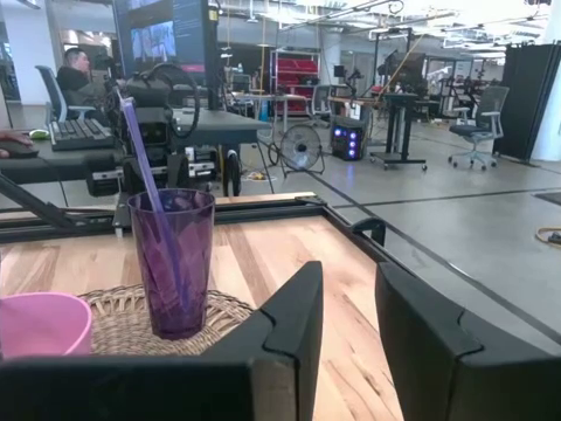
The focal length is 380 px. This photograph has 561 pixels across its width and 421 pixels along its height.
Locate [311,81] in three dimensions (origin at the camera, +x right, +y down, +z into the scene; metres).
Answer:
(0.467, -1.911, 5.585)

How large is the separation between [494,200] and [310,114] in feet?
9.623

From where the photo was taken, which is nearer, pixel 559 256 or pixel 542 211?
pixel 559 256

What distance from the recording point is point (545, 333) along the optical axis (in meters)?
1.780

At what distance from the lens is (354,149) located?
527.0 cm

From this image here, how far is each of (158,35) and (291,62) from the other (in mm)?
4662

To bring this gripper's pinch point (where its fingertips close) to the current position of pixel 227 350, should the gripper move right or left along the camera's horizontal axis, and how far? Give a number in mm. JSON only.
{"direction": "left", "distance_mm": 29}

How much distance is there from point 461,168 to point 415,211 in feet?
6.919

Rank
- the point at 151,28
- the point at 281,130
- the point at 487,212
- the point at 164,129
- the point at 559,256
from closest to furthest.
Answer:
the point at 164,129
the point at 151,28
the point at 559,256
the point at 487,212
the point at 281,130

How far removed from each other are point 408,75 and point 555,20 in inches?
75.56

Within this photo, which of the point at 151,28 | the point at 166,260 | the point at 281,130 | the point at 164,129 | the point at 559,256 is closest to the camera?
the point at 166,260

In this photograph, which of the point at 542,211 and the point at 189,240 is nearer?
the point at 189,240

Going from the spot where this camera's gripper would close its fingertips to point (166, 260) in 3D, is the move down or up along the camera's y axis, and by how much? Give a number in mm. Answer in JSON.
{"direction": "down", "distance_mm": 31}

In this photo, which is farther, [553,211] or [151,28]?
[553,211]

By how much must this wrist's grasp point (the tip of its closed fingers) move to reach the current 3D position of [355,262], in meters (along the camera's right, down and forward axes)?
(0.107, 0.068, 0.518)

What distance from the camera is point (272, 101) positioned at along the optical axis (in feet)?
17.643

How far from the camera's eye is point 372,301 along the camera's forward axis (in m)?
0.517

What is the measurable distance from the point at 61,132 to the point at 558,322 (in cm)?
238.4

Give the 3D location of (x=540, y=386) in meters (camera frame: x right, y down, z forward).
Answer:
(0.028, 0.019, 0.038)

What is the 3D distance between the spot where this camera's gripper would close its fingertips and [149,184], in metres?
0.322

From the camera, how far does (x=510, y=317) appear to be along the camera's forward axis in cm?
190.5

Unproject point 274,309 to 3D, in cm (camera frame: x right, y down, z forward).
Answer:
(-0.1, 2.0, 7.6)

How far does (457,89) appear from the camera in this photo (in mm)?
5602

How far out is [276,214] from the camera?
32.27 inches

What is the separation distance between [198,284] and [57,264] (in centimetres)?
31.6

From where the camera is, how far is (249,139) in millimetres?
1255

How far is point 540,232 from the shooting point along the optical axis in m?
2.993
